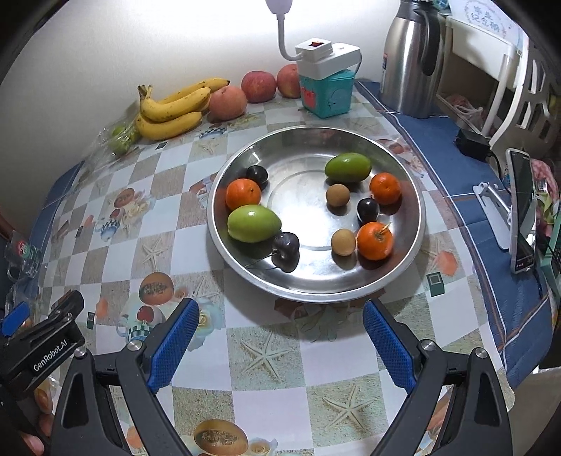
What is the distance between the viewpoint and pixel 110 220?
28.1 centimetres

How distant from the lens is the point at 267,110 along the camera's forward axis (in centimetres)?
35.9

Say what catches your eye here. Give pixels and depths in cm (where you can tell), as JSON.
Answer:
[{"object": "stand", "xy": [494, 217]}, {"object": "steel bowl", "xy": [414, 225], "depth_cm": 18.5}, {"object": "thermos", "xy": [410, 56]}]

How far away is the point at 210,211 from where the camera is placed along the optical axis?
0.21 m

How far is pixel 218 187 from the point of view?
0.759ft

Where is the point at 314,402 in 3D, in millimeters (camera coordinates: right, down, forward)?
(31, 139, 146)

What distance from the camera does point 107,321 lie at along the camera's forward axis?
199mm

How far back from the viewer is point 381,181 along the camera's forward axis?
21.1 cm

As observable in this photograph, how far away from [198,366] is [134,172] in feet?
1.17

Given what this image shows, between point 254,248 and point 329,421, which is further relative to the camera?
point 254,248

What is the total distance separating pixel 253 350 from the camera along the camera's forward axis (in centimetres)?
17.6

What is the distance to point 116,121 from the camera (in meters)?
0.40

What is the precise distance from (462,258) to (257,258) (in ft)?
0.78

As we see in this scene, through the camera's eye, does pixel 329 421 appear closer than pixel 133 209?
Yes

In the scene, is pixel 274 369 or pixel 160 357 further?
pixel 274 369

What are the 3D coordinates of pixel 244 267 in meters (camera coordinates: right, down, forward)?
(-0.030, 0.023, 0.186)

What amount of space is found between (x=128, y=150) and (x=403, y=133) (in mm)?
579

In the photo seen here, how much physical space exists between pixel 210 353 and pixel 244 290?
0.07 metres
